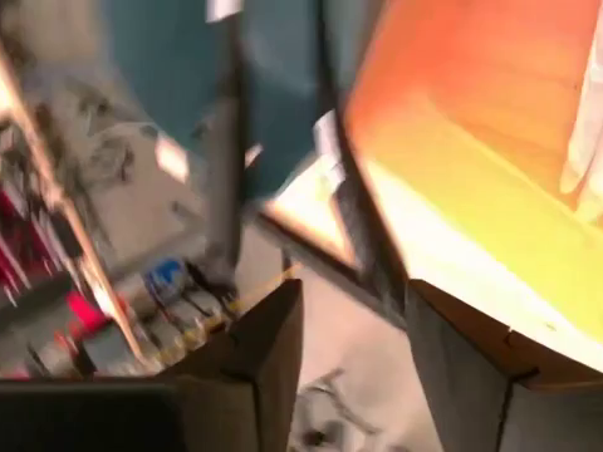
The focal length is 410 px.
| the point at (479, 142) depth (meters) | 0.250 |
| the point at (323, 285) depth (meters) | 2.083 |
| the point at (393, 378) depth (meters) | 2.052 |
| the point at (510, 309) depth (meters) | 0.292 |
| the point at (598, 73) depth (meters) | 0.189 |
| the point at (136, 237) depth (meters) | 3.924 |
